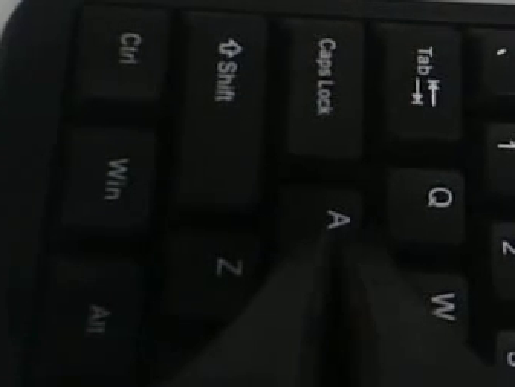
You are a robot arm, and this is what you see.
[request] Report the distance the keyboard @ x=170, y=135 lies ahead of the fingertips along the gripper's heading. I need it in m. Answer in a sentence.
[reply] The approach-axis offset between the TCP and the keyboard @ x=170, y=135 is 0.028 metres.
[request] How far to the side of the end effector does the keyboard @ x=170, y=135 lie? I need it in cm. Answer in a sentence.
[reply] Compared with the fingertips, the keyboard @ x=170, y=135 sits off to the side by 3.0 centimetres to the left.
